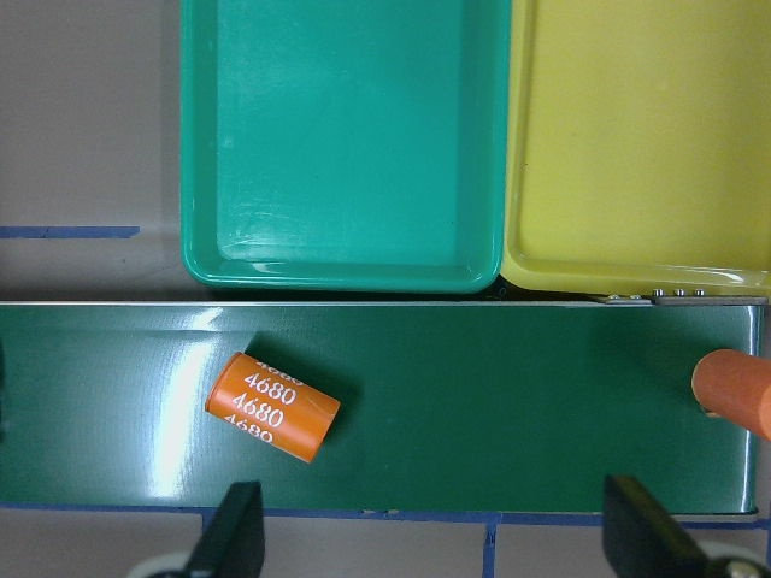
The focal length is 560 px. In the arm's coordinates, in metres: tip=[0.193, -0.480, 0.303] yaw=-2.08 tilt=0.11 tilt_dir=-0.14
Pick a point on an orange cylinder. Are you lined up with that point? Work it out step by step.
Orange cylinder: at (260, 400)
Spot straight below the gripper: (419, 366)
Offset right in the picture ≈ -0.107 m
Offset up in the picture ≈ -0.017 m
Picture right, in the arm's axes = (cos(yaw), sin(yaw)) = (cos(-2.08), sin(-2.08)) = (-0.487, -0.873)
Picture up, in the arm's axes = (-sin(yaw), cos(yaw)) = (0.873, -0.487)
Move = offset right * picture right + offset up * picture up = -0.107 * (-0.487, -0.873) + (-0.017) * (0.873, -0.487) = (0.037, 0.102) m
New position = tip + move = (0.193, -0.480) + (0.037, 0.102) = (0.230, -0.378) m
Distance to move = sqrt(0.037^2 + 0.102^2) = 0.109 m
Lined up (within 0.02 m)? 0.109 >= 0.02, so no
